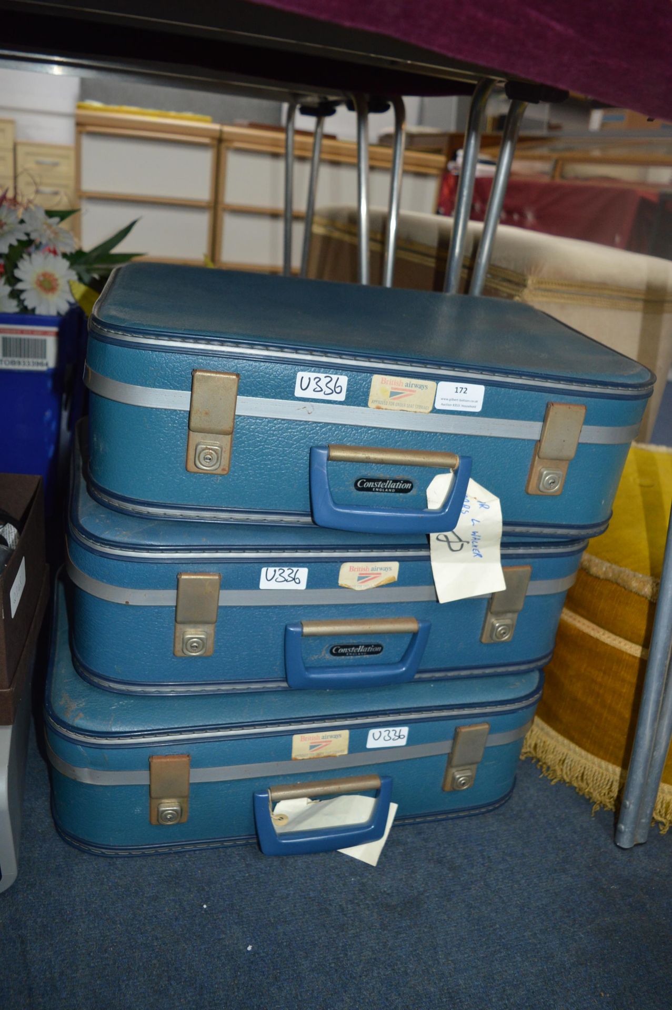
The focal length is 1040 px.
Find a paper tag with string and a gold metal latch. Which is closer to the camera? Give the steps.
Paper tag with string: at (467, 544), depth: about 122.0 cm
Gold metal latch: at (211, 421), depth: about 110.0 cm
Depths: 110.0 < 122.0
Answer: gold metal latch
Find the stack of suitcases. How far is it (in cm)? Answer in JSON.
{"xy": [313, 552], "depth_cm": 118.3}
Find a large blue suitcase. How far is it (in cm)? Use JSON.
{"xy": [349, 405], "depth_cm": 112.6}
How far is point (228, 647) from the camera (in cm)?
120.8
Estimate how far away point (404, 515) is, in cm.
116.3
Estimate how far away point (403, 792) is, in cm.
133.4
